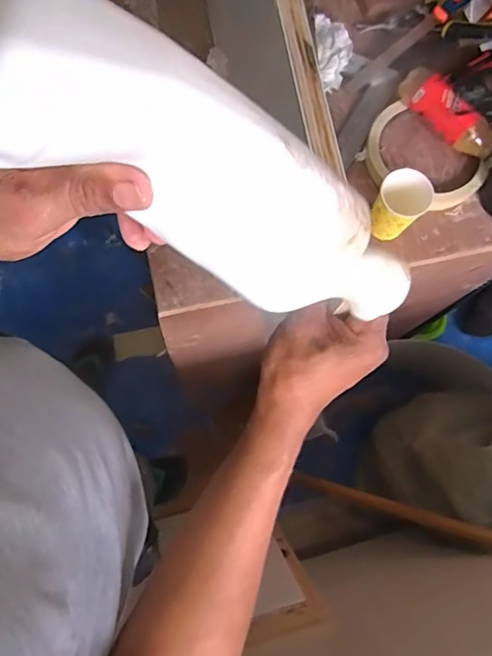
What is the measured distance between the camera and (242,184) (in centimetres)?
21.1

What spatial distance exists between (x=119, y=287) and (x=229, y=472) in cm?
122.8

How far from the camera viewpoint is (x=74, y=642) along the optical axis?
12.12 inches

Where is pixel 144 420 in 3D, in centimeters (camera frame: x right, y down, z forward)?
(-28.8, 26.0, 142.4)

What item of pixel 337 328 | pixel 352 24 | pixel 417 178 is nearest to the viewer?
pixel 337 328

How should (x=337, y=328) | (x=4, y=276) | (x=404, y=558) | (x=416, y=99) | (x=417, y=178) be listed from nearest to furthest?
(x=337, y=328)
(x=417, y=178)
(x=416, y=99)
(x=404, y=558)
(x=4, y=276)

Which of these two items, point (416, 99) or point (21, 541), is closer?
point (21, 541)

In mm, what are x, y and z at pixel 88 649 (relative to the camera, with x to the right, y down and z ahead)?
(-103, 210, 334)

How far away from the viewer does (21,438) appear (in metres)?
0.30

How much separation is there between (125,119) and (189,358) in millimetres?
836

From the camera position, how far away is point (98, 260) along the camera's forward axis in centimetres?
155.0

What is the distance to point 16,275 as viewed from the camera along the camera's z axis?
154.6cm

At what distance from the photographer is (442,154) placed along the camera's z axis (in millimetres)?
782

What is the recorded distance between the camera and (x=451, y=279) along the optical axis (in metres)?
0.90

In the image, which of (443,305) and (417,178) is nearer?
(417,178)

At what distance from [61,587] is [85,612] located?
44 millimetres

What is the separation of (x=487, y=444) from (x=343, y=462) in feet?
1.75

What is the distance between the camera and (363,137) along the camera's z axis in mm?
773

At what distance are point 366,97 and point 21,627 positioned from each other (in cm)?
80.4

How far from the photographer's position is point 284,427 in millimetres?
358

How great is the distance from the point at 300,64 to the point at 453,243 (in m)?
0.46

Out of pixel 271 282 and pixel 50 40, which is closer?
pixel 50 40

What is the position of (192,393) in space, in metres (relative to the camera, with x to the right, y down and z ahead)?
(-0.153, 0.184, 1.428)
